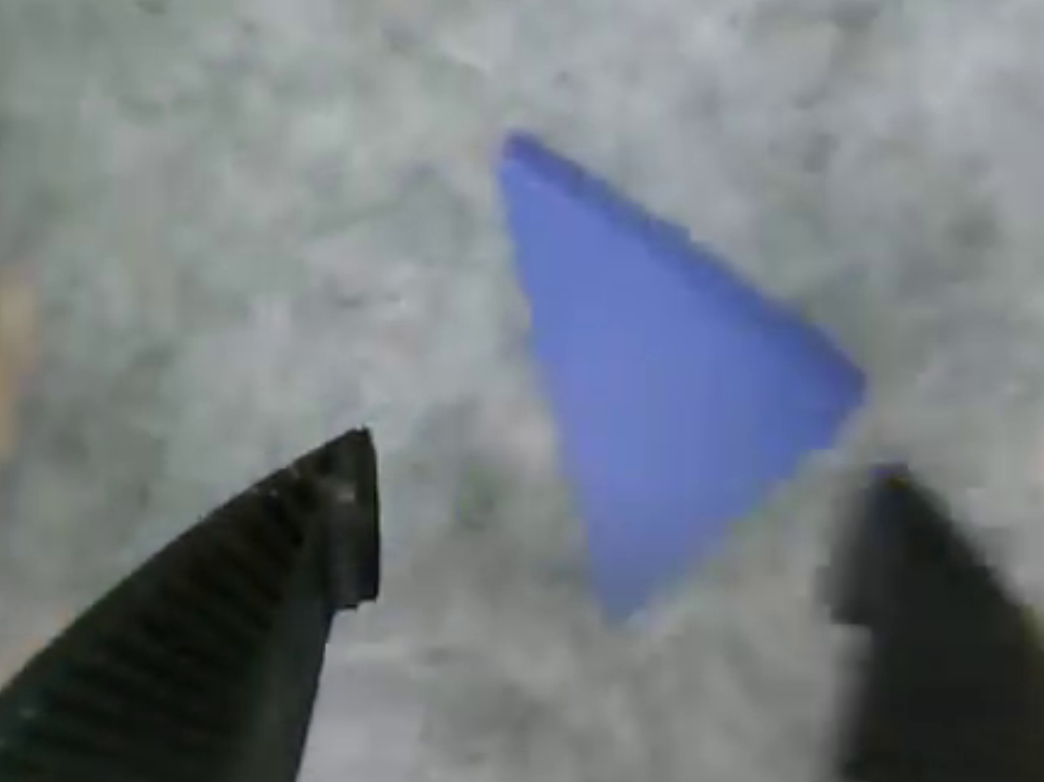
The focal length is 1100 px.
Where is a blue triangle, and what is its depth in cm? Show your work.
Position in the image: (693, 389)
Opposite edges: (513, 242), (749, 509)
Size in pixels = √((749 − 513)² + (509 − 242)²) = 356 px
Physical size ≈ 4.9 cm
Distance = focal length × physical size / size in pixels = 1100 × 4.9 / 356 = 15.1 cm
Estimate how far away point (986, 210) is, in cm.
12.5
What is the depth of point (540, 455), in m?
0.150
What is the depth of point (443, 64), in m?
0.130
